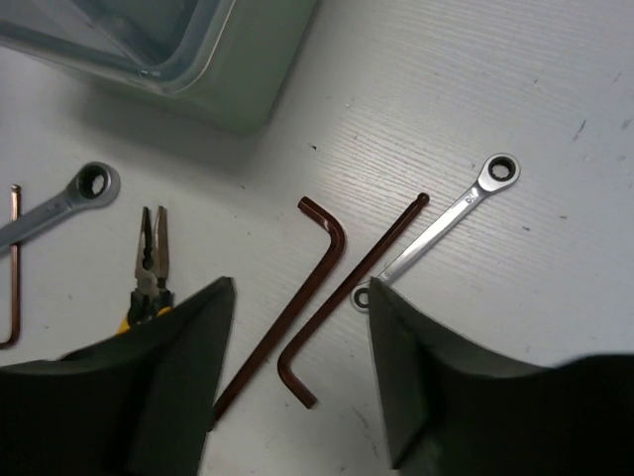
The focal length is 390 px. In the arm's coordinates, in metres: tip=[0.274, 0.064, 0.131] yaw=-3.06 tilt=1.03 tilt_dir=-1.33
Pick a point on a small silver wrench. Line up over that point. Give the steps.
Small silver wrench: at (436, 228)
Going straight down, the gripper lands at: (351, 290)
Error right in the picture: about 0.055 m
Error up in the picture: about 0.040 m
Picture right, in the arm's axes = (cos(yaw), sin(yaw)) = (cos(-3.06), sin(-3.06)) = (-0.997, -0.082)
Picture up, in the arm's axes = (-sin(yaw), cos(yaw)) = (0.082, -0.997)
Move = error right * picture right + error up * picture up = 0.055 * (-0.997, -0.082) + 0.040 * (0.082, -0.997) = (-0.052, -0.044) m
New position = tip + move = (0.274, 0.064) + (-0.052, -0.044) = (0.222, 0.020) m
Length of the move = sqrt((-0.052)^2 + (-0.044)^2) = 0.068 m
Already lined up (within 0.02 m)? 0.068 >= 0.02, so no
